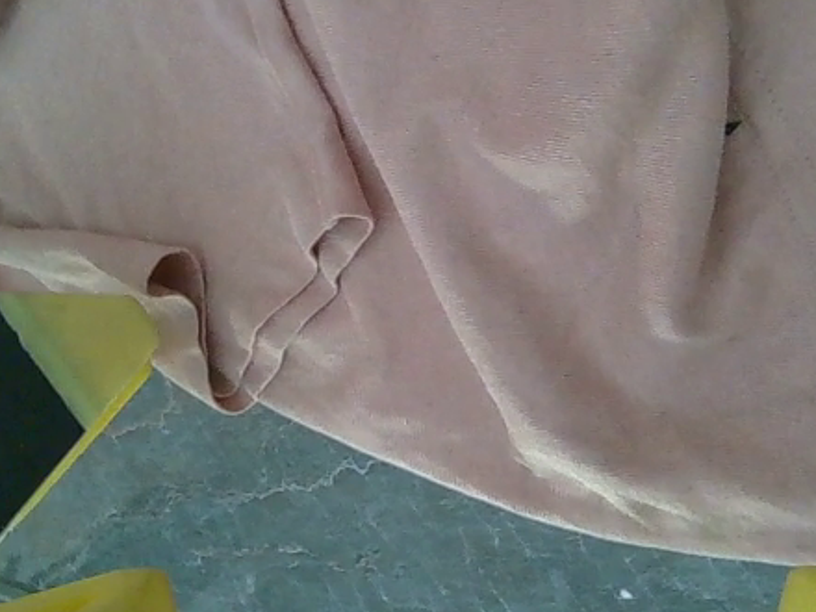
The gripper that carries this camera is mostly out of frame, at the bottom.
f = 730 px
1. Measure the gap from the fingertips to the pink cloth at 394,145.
10.8 cm
